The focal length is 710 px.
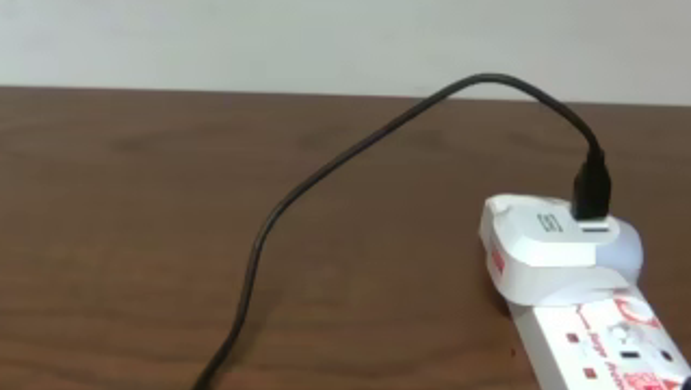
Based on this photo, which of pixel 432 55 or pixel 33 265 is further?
pixel 432 55

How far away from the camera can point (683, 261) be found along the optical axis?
0.430 meters

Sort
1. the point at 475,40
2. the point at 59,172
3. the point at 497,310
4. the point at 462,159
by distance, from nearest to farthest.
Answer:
the point at 497,310 → the point at 59,172 → the point at 462,159 → the point at 475,40

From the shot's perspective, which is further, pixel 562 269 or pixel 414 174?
pixel 414 174

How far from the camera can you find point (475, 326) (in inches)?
14.47

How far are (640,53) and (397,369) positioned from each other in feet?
1.297

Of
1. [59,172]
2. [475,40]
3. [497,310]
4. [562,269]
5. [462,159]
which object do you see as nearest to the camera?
[562,269]

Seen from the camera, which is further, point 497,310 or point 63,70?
point 63,70

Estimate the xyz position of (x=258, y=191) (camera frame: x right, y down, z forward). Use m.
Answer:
(-0.059, -0.002, 0.472)

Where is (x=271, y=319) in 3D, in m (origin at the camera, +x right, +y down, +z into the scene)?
(-0.039, 0.065, 0.362)

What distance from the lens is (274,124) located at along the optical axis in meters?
0.560

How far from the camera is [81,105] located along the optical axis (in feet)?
1.886

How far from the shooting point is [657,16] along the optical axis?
0.583m

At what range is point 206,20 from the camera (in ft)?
1.910

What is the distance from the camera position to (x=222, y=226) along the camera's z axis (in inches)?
17.05

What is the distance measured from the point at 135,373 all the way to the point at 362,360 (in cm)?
10.8

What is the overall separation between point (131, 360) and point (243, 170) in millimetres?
194

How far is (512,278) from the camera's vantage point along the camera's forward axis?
341 mm

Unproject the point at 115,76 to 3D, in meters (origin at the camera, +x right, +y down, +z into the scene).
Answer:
(-0.203, -0.104, 0.608)

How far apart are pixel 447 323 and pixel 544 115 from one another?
0.953 ft

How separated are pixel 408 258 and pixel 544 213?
0.091 m

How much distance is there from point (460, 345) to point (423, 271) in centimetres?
6.1

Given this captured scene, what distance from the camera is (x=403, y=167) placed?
0.509 meters
